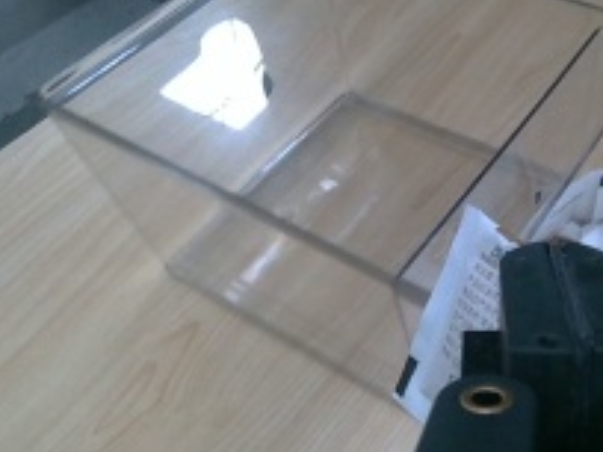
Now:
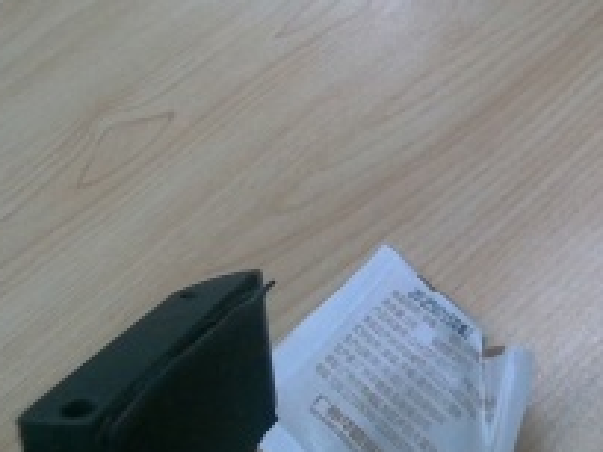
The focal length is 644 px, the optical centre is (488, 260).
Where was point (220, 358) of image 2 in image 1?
on the gripper
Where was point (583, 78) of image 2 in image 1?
[305, 447]
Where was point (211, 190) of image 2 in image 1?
out of view
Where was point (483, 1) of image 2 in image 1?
[240, 389]
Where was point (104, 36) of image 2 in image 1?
out of view
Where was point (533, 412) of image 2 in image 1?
out of view
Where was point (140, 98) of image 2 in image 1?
out of view
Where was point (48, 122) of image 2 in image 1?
out of view
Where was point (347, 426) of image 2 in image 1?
out of view
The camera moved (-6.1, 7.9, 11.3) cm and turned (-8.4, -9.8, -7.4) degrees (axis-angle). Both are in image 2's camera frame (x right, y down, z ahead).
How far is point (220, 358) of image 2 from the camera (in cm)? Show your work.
In image 1: it moves with the camera, so can't triangulate
Estimated depth: about 7.7 cm
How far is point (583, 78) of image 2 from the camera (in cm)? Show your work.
In image 1: (305, 447)
Lens distortion: small
Corrected for the turn = (305, 447) rotated by (8.4, 9.8, 7.4) degrees = (408, 327)
Parallax in y = 327 - 78 = 249 px
Pixels from centre = 327 - 260 = 67 px
Depth = (focal length * move down - pixels from centre * move ahead) / parallax = (644 * 7.9 - 67 * 11.3) / 249 = (5087.6 - 757.1) / 249 = 4330.5 / 249 = 17.4 cm
